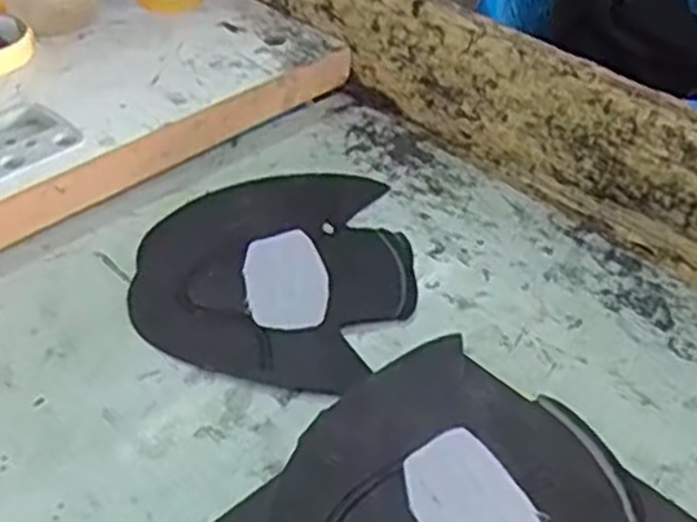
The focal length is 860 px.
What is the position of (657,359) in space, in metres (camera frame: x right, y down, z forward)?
(0.198, 0.063, 0.542)

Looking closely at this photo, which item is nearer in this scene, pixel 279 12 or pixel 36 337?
pixel 36 337

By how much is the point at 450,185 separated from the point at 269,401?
0.26 metres

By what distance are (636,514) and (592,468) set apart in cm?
3.1

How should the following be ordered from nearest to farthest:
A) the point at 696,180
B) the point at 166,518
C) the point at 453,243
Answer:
the point at 166,518 → the point at 696,180 → the point at 453,243

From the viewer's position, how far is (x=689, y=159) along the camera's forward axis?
569 millimetres

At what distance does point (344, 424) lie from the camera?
0.46 meters

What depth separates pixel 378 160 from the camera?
2.335ft

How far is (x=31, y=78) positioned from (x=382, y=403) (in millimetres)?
439

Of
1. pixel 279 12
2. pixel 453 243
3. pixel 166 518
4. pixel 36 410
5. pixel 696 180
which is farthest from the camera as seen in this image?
pixel 279 12

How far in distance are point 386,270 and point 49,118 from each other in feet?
0.95

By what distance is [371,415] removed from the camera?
1.506ft

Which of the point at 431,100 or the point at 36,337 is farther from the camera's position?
the point at 431,100

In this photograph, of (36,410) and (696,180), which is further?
(696,180)

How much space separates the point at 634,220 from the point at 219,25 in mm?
413

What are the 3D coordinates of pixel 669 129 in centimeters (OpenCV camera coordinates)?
(21.6, -8.8, 56.9)

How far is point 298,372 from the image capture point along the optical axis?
0.53m

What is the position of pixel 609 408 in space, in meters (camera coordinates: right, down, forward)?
(0.157, 0.089, 0.510)

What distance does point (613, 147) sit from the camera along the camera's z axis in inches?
24.06

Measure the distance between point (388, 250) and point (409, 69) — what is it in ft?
0.65

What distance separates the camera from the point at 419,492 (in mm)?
427

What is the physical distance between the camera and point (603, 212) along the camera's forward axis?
25.86 inches

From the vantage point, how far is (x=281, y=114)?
752 millimetres
